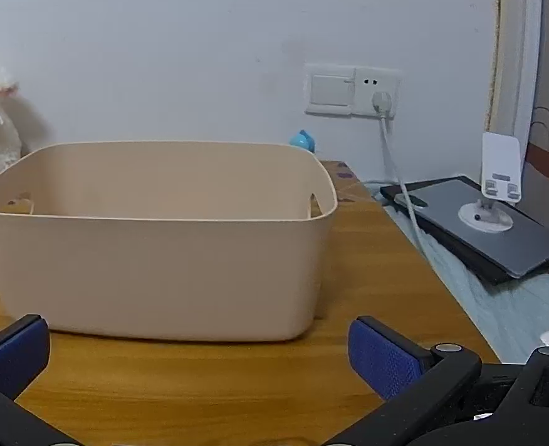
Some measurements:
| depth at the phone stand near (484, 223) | 71.1 centimetres |
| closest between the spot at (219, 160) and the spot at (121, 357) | the spot at (121, 357) |
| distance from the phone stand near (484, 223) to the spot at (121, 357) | 60.0 centimetres |
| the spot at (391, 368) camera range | 11.0 centimetres |
